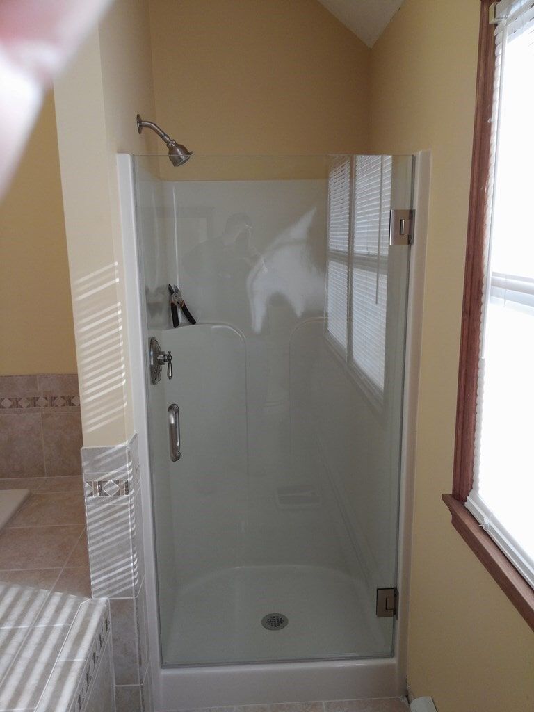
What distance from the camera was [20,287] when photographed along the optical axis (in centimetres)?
253

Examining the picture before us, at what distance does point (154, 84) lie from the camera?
2.55 meters

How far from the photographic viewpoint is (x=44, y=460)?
2658mm

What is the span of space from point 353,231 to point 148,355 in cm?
82

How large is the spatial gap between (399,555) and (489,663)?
659 mm

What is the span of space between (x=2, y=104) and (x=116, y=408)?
4.10ft

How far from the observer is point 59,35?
1.66 metres

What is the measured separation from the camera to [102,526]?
1670 mm

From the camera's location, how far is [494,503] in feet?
4.30

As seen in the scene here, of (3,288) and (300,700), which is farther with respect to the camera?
(3,288)

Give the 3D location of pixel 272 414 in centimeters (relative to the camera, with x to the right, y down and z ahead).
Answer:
(2, 23, 224)

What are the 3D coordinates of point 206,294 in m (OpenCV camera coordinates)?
(-0.22, -0.23, 2.09)

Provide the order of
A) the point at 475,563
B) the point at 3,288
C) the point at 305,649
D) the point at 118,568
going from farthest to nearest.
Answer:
the point at 3,288, the point at 305,649, the point at 118,568, the point at 475,563

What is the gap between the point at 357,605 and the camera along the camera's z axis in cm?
213

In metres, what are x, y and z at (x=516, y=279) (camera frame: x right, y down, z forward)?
(0.52, -0.16, 1.17)

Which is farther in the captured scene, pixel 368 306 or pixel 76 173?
pixel 368 306

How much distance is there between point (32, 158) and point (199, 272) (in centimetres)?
101

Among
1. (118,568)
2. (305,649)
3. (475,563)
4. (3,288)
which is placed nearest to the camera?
(475,563)

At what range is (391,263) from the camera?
1.84 m

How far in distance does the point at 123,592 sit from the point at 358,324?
1.17m

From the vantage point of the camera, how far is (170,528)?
2.13 metres

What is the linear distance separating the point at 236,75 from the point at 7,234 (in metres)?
1.25

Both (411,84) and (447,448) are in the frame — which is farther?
(411,84)
